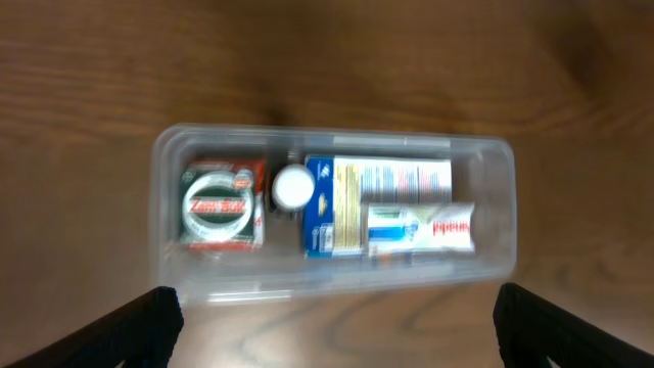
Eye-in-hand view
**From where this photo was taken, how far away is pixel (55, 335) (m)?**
0.307 m

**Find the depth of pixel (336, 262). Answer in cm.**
37.4 cm

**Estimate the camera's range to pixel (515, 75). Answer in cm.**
44.5 cm

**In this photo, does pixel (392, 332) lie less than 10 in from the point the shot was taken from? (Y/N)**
N

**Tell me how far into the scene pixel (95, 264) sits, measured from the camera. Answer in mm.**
317 mm

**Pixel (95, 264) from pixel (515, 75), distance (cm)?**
54.3 cm

